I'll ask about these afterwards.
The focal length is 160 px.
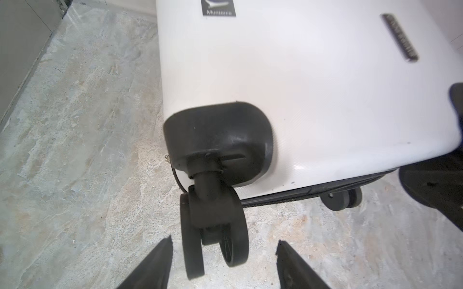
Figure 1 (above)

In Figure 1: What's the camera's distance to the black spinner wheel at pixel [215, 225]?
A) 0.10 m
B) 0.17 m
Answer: A
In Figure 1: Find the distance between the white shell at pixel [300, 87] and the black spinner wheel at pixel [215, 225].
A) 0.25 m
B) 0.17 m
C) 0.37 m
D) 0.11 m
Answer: D
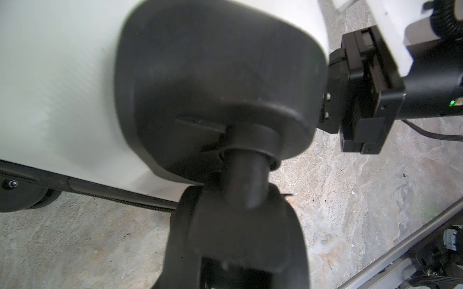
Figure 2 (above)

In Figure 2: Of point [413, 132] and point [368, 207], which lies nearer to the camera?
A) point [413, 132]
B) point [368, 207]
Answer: B
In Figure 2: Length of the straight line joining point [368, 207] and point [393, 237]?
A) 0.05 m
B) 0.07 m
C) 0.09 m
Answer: B
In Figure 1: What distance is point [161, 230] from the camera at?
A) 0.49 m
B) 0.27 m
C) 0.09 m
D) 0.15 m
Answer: B
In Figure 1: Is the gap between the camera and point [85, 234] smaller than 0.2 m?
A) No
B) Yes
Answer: A
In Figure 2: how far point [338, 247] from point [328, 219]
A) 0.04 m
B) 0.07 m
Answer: A
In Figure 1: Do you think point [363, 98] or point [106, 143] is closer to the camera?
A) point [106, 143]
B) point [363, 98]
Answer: B
